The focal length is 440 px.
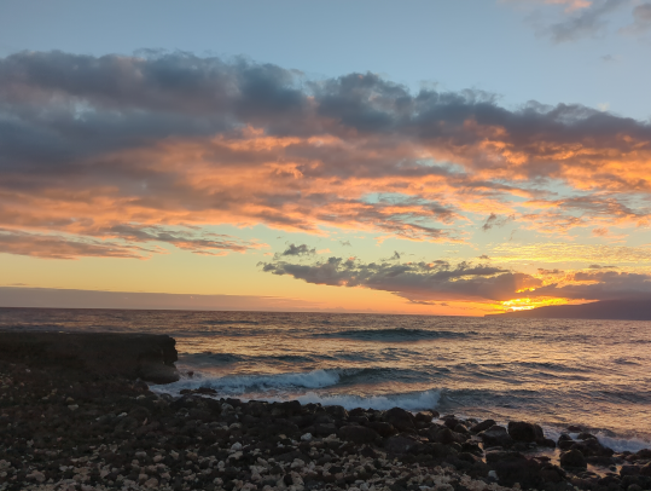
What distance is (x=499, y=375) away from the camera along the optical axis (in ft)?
96.5

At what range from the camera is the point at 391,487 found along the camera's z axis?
355 inches

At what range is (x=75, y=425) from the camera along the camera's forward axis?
12.4m

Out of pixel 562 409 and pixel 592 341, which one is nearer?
pixel 562 409

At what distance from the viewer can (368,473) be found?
32.8 feet

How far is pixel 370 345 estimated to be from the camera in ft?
168

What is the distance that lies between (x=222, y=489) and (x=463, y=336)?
64782mm

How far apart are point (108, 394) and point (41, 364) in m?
7.20

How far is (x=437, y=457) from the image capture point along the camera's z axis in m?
11.6

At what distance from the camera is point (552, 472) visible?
10144 mm

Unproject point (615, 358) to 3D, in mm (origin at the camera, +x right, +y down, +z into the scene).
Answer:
(26441, 10389, 39857)

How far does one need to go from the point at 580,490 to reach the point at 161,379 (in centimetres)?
2049

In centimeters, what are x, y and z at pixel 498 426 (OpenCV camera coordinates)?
(613, 643, 1559)

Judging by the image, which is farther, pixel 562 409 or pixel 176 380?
pixel 176 380

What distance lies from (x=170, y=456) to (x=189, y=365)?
73.0 feet

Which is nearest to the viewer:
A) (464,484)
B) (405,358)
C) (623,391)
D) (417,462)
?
(464,484)

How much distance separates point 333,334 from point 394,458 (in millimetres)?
53589

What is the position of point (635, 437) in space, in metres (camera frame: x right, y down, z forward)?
(11.03, 6.84, 15.55)

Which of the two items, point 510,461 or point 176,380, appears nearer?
point 510,461

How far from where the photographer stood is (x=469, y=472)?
416 inches

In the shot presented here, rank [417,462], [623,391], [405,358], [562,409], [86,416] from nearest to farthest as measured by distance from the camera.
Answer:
1. [417,462]
2. [86,416]
3. [562,409]
4. [623,391]
5. [405,358]

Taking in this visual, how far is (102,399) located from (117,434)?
4454 mm

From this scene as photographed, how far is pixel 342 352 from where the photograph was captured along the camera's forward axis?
41438 millimetres
